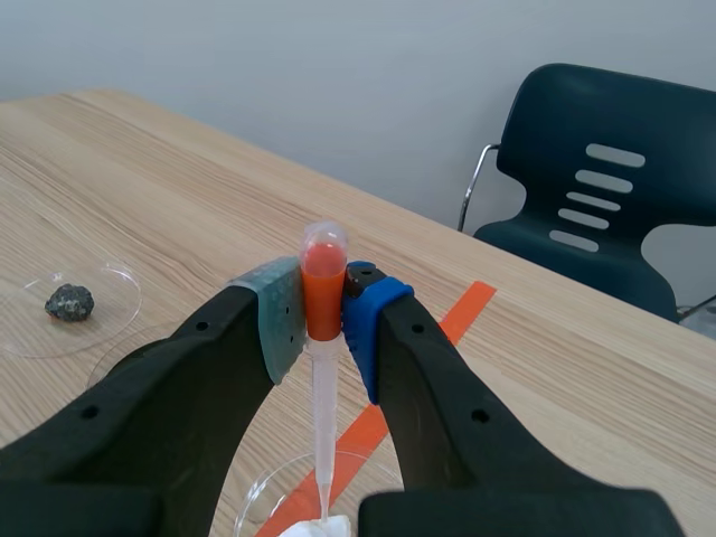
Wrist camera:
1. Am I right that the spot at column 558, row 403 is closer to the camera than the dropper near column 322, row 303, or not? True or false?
false
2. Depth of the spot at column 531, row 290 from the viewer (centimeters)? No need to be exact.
37
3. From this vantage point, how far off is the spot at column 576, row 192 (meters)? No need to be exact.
0.89
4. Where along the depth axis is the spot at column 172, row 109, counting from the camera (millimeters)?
940
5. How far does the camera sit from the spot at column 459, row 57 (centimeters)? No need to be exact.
84
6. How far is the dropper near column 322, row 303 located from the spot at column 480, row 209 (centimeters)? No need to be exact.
100
